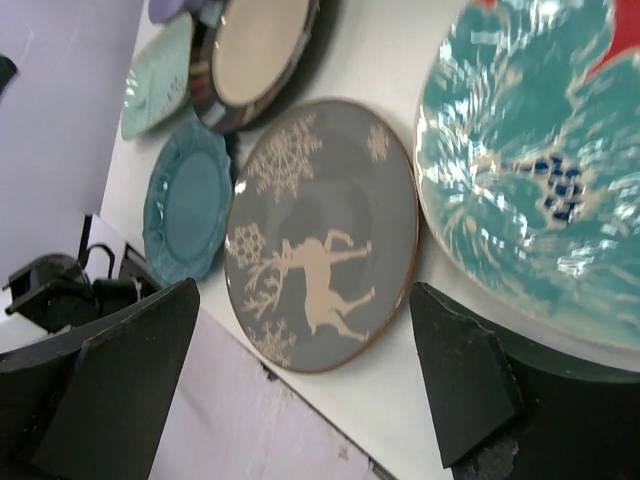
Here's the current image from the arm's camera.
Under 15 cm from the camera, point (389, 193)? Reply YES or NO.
NO
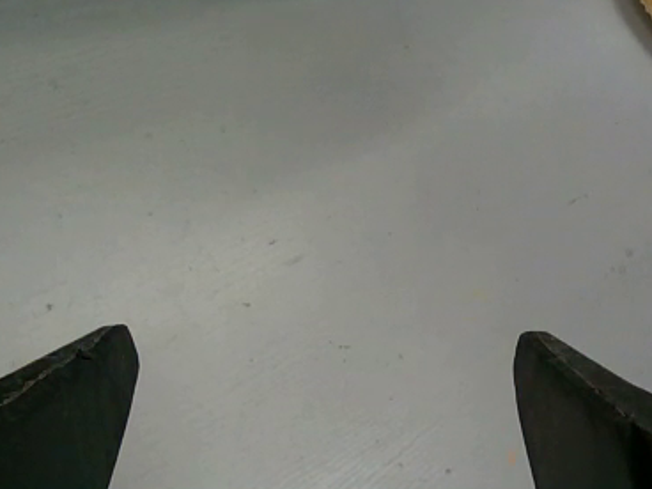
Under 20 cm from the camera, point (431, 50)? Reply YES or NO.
NO
